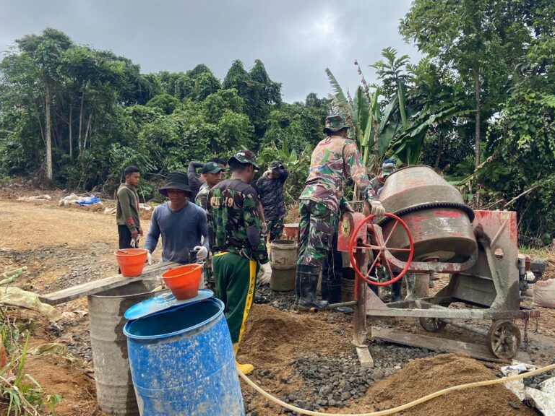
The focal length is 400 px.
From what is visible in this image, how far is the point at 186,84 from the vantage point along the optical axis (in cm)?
3020

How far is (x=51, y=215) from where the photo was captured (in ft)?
43.1

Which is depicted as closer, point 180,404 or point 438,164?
point 180,404

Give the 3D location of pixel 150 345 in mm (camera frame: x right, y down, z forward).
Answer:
(-612, 668, 1979)

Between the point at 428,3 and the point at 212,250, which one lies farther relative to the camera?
the point at 428,3

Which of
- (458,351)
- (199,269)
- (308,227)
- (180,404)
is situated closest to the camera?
(180,404)

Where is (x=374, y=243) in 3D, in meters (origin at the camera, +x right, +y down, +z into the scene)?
(0.89, 0.33, 3.60)

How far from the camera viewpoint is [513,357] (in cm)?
359

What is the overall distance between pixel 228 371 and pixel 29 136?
70.2 ft

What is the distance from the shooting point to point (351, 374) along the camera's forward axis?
319 centimetres

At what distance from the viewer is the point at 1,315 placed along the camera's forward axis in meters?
3.53

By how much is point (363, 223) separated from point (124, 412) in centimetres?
217

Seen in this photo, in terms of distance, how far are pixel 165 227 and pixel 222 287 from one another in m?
0.89

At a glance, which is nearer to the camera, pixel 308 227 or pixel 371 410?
pixel 371 410

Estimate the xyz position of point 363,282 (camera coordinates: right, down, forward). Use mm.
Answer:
(765, 654, 3496)

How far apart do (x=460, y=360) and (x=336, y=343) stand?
1.22 meters

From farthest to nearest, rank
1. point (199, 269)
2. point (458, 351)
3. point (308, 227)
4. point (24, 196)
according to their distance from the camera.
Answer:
point (24, 196), point (308, 227), point (458, 351), point (199, 269)

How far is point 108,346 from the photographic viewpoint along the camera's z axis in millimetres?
2518

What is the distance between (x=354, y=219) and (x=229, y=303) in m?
1.36

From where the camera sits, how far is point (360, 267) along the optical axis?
3.53 meters

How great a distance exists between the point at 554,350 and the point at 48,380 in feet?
14.3

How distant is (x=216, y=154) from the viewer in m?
20.4

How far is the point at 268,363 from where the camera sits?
11.4ft
